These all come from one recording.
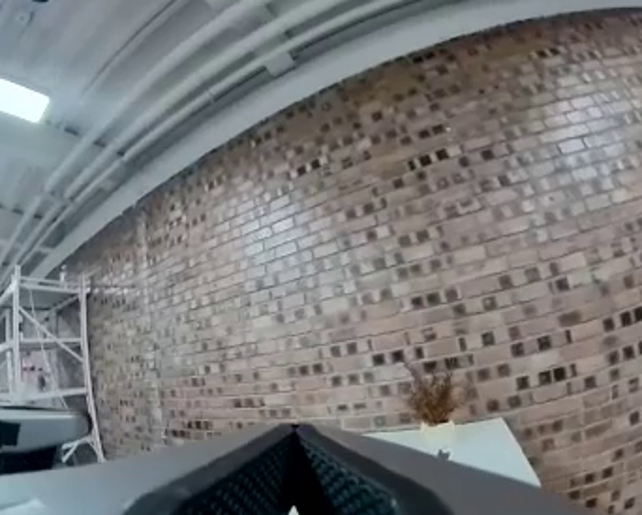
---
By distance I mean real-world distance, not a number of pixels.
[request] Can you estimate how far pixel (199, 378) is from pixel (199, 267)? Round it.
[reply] ~0.6 metres
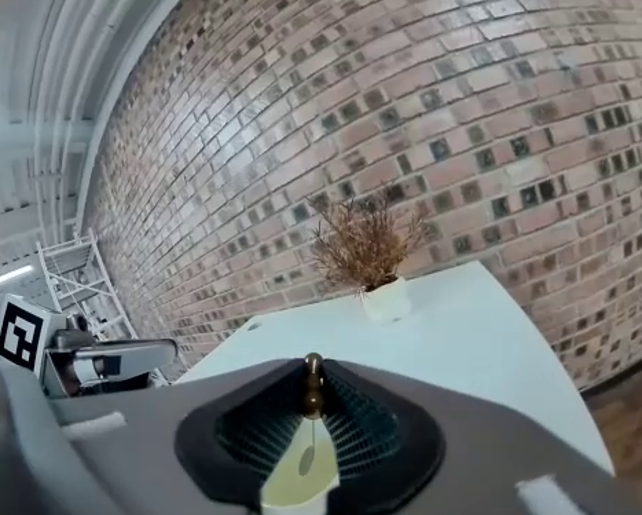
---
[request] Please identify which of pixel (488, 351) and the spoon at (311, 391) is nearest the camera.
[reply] the spoon at (311, 391)
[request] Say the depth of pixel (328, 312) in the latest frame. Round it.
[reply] ~0.6 metres
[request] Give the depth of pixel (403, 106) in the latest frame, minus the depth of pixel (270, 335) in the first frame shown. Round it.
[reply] -0.8 metres
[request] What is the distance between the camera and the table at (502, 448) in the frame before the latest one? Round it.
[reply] ~0.6 metres
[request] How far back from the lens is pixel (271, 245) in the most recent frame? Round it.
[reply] ~0.7 metres
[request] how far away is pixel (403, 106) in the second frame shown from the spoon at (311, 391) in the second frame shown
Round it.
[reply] ~0.6 metres
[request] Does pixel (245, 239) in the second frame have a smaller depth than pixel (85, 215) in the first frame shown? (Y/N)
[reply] Y
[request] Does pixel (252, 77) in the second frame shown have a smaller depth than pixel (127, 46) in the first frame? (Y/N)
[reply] Y
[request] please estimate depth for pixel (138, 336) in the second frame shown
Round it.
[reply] ~1.7 metres
